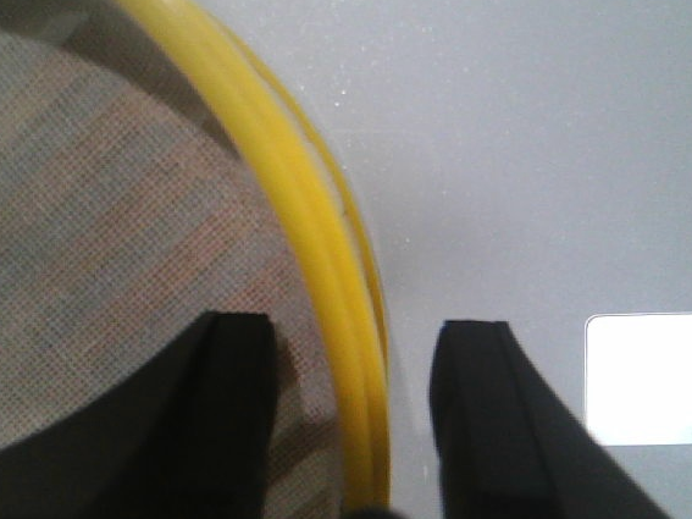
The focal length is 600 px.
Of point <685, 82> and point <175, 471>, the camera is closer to point <175, 471>.
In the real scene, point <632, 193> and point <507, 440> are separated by nine centimetres, point to point.
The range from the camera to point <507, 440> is eight centimetres.
